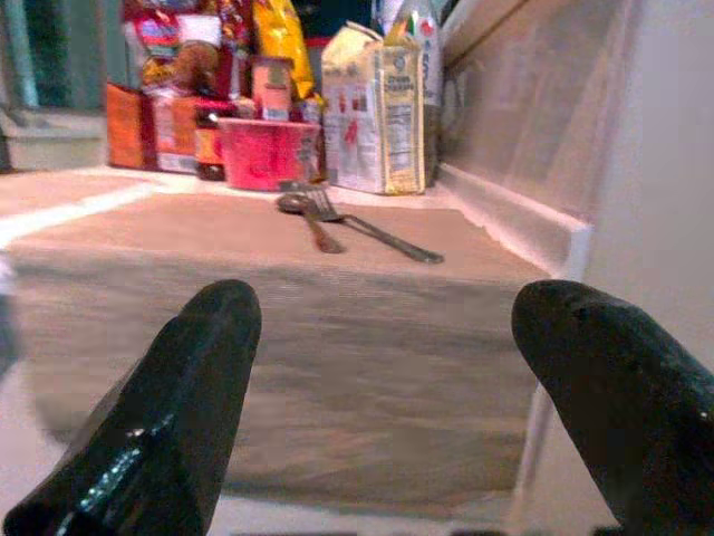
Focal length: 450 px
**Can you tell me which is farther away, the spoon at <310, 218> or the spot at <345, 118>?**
The spot at <345, 118>.

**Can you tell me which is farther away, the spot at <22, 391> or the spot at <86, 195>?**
The spot at <86, 195>.

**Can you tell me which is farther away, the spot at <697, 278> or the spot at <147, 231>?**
The spot at <147, 231>.

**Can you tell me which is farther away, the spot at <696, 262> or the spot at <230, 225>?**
The spot at <230, 225>.

